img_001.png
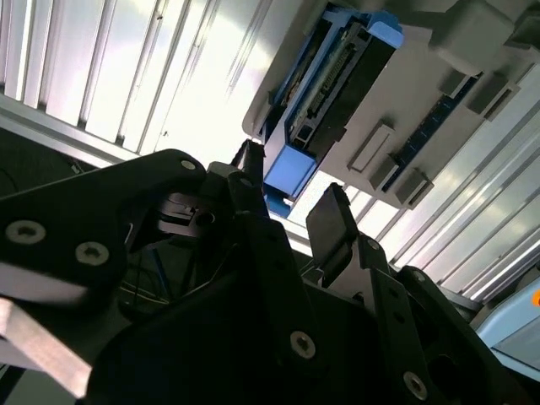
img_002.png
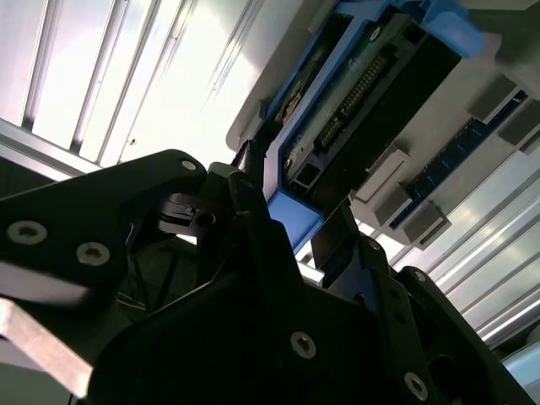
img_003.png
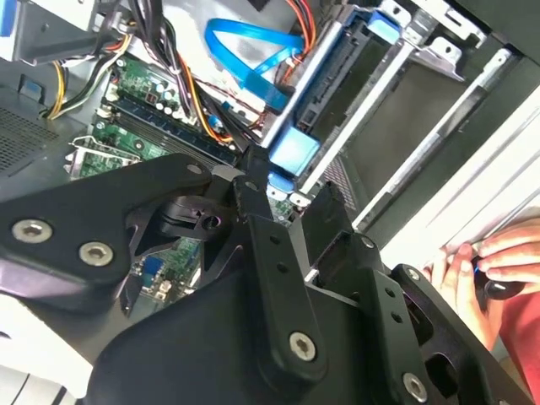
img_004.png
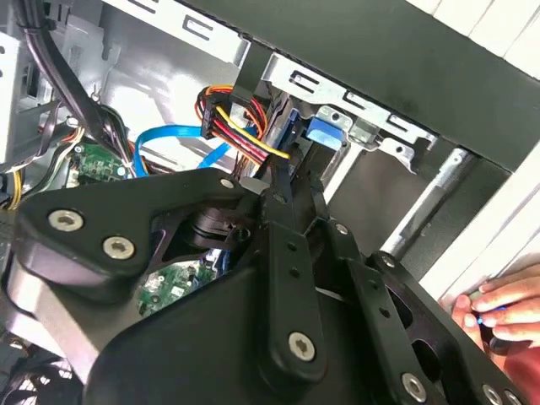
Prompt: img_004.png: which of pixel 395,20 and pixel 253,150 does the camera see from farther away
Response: pixel 253,150

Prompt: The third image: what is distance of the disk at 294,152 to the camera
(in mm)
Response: 213 mm

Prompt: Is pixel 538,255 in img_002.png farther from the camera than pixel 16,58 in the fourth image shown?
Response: yep

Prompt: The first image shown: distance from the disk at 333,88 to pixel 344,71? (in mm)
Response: 10 mm

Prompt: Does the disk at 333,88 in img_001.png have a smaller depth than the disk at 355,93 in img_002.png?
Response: nope

